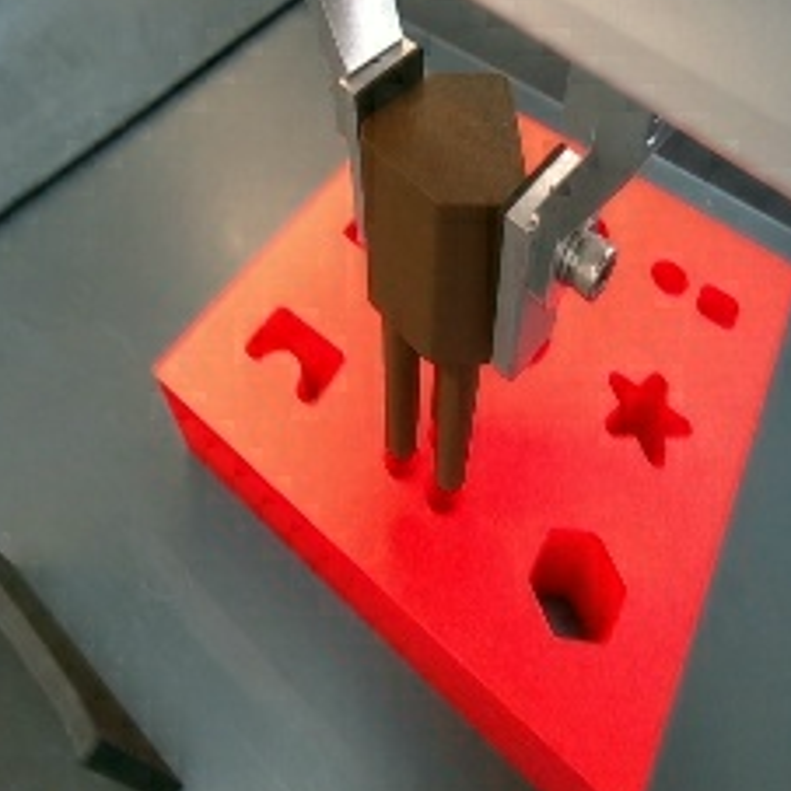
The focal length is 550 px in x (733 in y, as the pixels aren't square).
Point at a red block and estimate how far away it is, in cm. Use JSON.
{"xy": [558, 600], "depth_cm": 24.3}
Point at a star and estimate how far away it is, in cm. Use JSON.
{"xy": [642, 411], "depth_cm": 25.1}
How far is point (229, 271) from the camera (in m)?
0.332
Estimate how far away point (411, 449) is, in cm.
19.2
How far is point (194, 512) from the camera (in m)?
0.263
